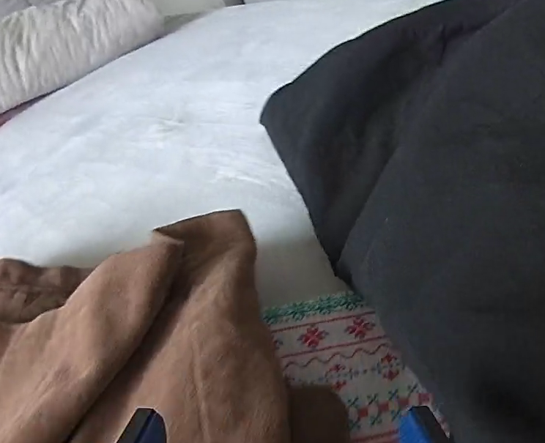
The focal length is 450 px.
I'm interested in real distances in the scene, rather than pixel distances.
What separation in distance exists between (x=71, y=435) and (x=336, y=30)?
0.805 meters

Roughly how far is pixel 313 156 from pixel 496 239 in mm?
196

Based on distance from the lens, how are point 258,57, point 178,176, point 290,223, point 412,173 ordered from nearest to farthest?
point 412,173, point 290,223, point 178,176, point 258,57

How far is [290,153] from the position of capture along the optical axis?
38.8 centimetres

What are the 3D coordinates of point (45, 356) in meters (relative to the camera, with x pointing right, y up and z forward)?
(-0.123, -0.068, 0.215)

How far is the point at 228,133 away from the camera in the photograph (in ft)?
1.745

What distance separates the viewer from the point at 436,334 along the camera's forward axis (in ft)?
0.599

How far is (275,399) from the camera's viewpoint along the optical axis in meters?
0.165

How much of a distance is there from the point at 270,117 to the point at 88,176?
0.267m

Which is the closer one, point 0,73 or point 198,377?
point 198,377

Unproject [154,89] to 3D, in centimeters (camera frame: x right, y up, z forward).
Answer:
(-21.5, 24.7, 79.3)

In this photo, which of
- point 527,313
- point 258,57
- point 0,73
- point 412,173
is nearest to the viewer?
point 527,313

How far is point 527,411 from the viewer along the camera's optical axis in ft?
0.426

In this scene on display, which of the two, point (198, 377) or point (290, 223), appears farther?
point (290, 223)

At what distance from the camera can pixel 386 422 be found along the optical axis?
206 mm

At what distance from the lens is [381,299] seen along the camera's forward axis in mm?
225

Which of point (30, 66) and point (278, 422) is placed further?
point (30, 66)

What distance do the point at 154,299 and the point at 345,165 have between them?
0.181 m

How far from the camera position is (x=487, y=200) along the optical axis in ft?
0.627

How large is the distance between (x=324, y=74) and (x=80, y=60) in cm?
96.4

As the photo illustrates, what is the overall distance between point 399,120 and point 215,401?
10.63 inches

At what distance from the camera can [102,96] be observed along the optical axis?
0.886m

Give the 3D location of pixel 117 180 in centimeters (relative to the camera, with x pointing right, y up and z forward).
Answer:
(-18.6, 5.3, 52.5)
